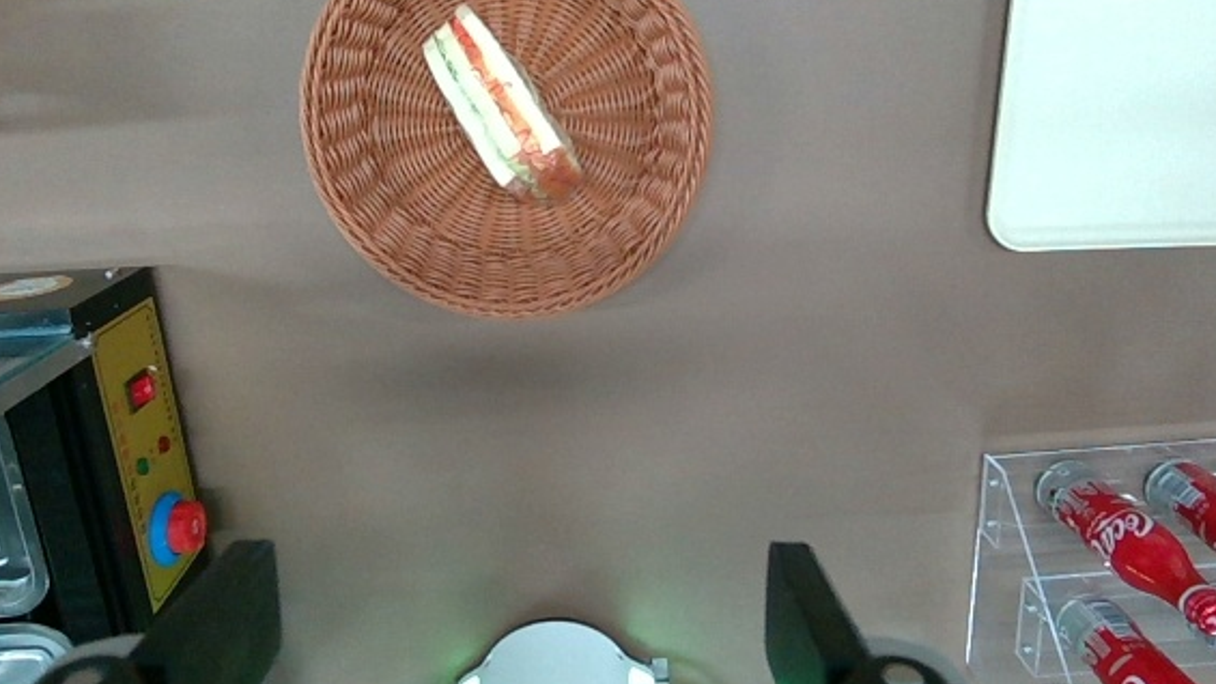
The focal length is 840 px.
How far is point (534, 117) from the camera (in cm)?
53.3
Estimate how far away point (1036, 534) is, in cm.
75.7
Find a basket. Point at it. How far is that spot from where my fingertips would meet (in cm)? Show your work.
Where the fingertips would meet: at (529, 556), depth ≈ 16.3 cm
Basket: at (573, 3), depth ≈ 60.9 cm
Ahead = object depth - fingertip depth = 60.9 - 16.3 = 44.6 cm
Right of the fingertips ≈ -0.1 cm
Down from the fingertips ≈ -26.1 cm
Total distance = sqrt(ahead^2 + right^2 + down^2) = sqrt(44.6^2 + (-0.1)^2 + (-26.1)^2) = 51.7 cm
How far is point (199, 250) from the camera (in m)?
0.671
